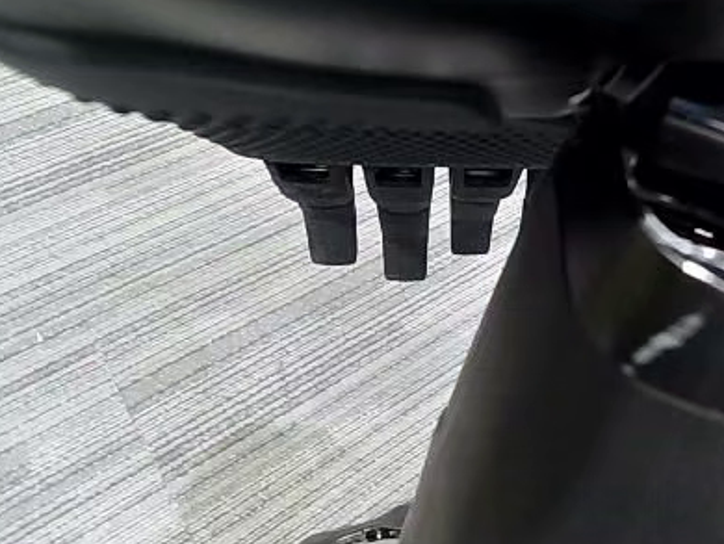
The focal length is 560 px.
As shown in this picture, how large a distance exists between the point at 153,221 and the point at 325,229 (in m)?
0.435

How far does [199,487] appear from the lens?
49.9cm

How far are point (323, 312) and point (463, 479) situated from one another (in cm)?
46.6

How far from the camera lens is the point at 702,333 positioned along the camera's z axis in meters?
0.056

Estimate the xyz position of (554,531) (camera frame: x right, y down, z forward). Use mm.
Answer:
(26, 36, 76)

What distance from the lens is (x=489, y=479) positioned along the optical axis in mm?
84

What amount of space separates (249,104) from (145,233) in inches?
20.59

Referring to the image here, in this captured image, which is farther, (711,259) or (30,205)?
(30,205)

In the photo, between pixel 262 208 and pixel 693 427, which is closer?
pixel 693 427

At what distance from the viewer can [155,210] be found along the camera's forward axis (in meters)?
0.565

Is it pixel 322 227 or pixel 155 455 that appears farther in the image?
pixel 155 455

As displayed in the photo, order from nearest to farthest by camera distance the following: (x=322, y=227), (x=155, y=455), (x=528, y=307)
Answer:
(x=528, y=307) → (x=322, y=227) → (x=155, y=455)

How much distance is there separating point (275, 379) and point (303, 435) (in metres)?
0.054

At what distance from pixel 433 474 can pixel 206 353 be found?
45.0 cm

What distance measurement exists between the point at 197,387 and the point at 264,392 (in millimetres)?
54

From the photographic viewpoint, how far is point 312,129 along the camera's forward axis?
0.238ft

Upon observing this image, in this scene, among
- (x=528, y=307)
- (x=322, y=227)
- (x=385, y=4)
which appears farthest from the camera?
(x=322, y=227)

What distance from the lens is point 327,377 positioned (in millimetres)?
534

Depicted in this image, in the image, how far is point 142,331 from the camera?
1.738ft

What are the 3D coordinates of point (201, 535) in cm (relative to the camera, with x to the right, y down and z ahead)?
(-12.0, 20.4, 48.9)

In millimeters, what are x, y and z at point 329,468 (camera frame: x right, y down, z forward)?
(-25, 168, 512)

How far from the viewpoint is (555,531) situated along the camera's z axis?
76 mm

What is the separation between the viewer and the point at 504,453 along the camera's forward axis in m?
0.080
